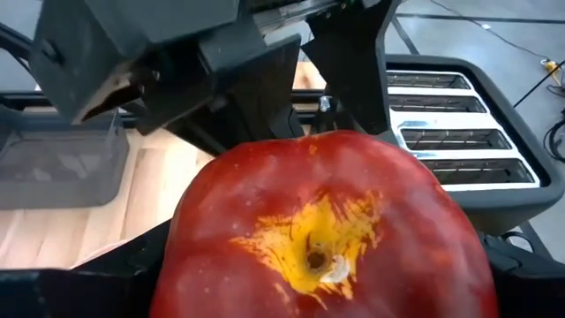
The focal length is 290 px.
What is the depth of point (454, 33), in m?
2.42
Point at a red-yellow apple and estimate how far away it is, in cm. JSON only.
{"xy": [322, 220], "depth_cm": 6.2}
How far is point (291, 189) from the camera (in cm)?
6.5
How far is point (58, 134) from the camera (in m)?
0.44
